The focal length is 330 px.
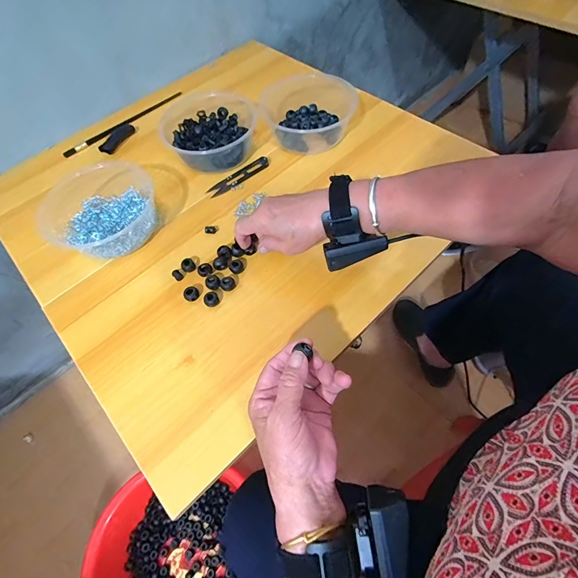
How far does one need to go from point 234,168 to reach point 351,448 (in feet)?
2.026

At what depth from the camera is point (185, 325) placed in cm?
37.7

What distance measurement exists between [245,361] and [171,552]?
0.557 metres

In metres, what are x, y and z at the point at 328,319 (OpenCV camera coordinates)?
(0.044, 0.034, 0.368)

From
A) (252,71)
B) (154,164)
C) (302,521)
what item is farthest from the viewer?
(252,71)

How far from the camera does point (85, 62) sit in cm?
52.9

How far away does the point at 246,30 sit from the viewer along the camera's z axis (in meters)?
0.640

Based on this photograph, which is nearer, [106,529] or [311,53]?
[106,529]

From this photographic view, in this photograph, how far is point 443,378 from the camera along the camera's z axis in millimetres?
748

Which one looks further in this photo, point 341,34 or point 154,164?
point 341,34

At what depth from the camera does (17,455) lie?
2.641ft

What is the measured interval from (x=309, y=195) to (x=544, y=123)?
1.133 metres

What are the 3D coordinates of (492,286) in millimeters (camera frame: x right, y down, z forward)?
(318, -4, 519)

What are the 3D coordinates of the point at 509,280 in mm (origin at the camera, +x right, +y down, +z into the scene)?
(326, -12, 493)

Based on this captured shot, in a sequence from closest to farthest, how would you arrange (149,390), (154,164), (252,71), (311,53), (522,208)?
(522,208) < (149,390) < (154,164) < (252,71) < (311,53)

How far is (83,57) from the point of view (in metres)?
0.525

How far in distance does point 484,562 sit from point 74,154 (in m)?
0.677

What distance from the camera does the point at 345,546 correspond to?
231mm

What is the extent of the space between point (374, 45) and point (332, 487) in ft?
3.442

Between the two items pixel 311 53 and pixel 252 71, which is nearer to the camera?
pixel 252 71

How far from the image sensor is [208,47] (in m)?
0.598

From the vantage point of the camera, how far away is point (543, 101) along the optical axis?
3.201 feet

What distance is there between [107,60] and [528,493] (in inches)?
29.22
